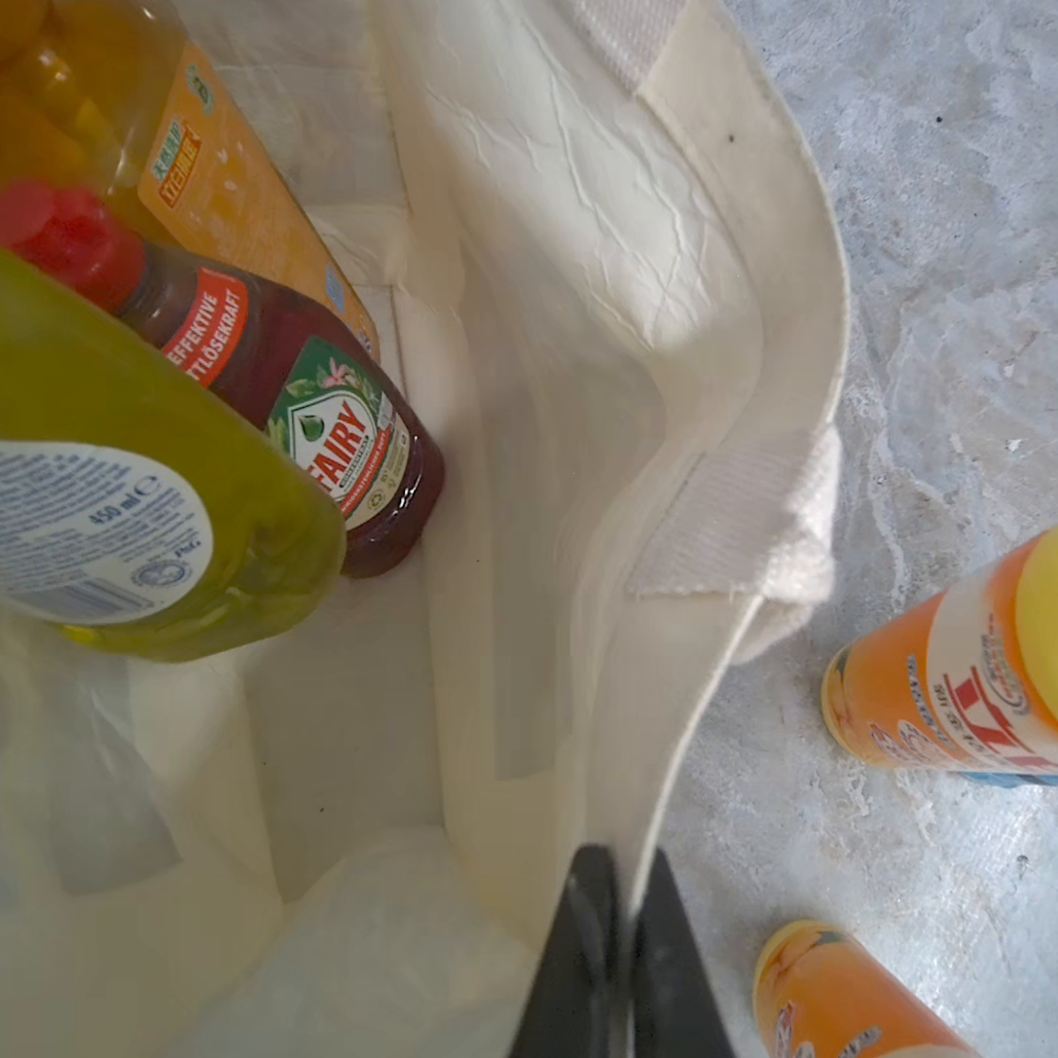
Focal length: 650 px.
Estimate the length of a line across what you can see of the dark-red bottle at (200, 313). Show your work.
True size ~ 17.9 cm
Edge pixels: (69, 190), (423, 524)
Size in the image = sqrt((423 - 69)**2 + (524 - 190)**2) = 487 px
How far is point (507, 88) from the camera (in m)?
0.185
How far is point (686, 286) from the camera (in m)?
0.167
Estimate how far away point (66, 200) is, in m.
0.167
